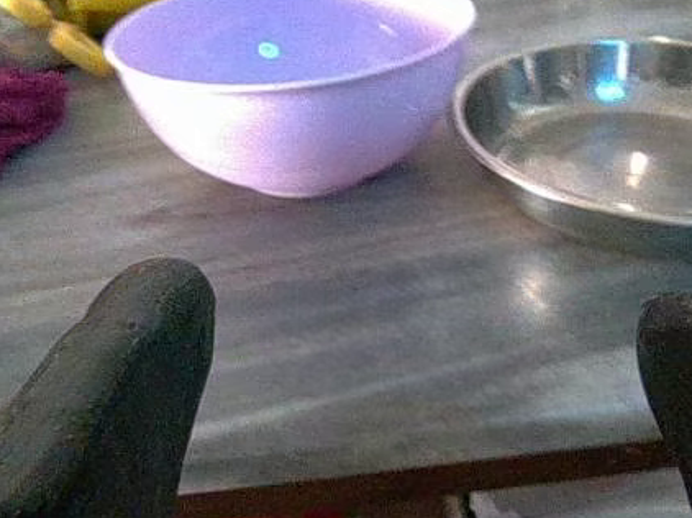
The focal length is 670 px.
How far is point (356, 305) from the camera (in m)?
0.223
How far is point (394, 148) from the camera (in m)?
0.248
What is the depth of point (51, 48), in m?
0.384
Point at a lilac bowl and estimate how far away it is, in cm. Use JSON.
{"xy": [364, 79], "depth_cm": 21.1}
